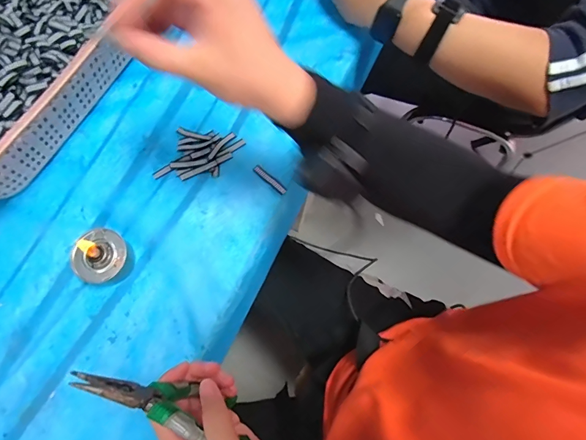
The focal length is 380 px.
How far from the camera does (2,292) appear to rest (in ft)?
1.382

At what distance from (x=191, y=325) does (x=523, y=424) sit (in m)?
0.308

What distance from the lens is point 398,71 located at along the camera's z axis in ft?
2.758

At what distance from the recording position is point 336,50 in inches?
21.28

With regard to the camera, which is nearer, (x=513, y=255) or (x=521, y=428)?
(x=521, y=428)

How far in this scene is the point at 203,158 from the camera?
47.9 centimetres

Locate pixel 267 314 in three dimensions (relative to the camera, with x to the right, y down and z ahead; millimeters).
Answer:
(-50, 179, 723)

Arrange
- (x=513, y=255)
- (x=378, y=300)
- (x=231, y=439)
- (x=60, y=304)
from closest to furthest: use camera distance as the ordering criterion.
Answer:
(x=231, y=439)
(x=513, y=255)
(x=60, y=304)
(x=378, y=300)

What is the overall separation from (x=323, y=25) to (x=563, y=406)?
509 mm

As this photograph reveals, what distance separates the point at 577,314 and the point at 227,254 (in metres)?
0.323

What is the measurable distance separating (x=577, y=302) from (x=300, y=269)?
42.0cm

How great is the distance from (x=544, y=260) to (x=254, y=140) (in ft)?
1.087

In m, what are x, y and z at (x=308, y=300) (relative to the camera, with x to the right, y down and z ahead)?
(0.023, 0.134, 0.638)

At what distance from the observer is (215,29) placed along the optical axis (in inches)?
10.15

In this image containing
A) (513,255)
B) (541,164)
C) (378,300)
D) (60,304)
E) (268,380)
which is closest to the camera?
(513,255)

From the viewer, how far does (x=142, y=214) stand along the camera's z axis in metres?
0.458

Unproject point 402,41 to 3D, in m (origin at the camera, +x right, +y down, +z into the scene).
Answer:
(0.138, -0.228, 0.500)

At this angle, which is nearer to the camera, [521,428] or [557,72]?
[521,428]

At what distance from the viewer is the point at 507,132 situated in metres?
0.896

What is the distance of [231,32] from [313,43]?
312mm

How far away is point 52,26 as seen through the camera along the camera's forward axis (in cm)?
45.1

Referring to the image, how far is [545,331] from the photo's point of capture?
0.298 metres

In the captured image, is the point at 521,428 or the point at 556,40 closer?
the point at 521,428
